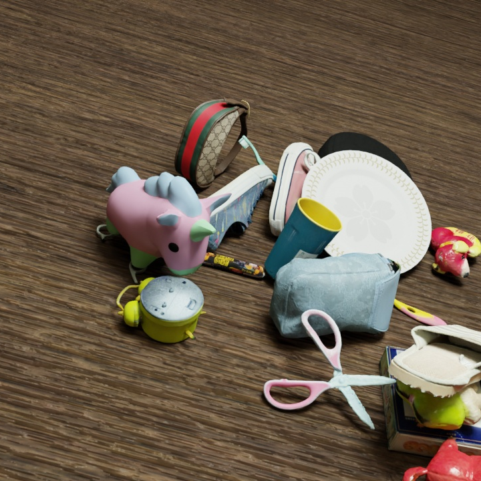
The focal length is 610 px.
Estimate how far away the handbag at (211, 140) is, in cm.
107.0
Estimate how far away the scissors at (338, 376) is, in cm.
78.9
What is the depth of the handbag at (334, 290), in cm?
88.7
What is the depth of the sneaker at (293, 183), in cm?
108.8
